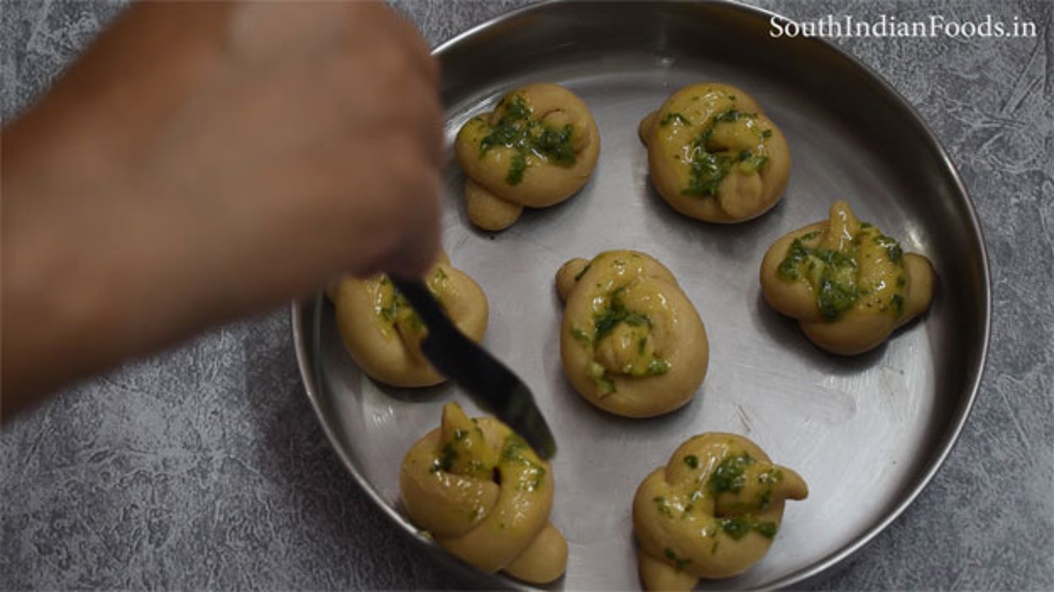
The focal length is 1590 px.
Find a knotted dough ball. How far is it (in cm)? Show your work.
Location: (484, 498)
Edges: (427, 435), (557, 577)
Size in the image = √((557 − 427)² + (577 − 435)²) = 193 px
True size ≈ 6.5 cm
Depth = focal length × true size ÷ size in the image = 1590 × 6.5 ÷ 193 = 53.5 cm
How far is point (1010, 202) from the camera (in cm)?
62.7
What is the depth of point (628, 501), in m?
0.567
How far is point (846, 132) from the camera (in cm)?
62.8
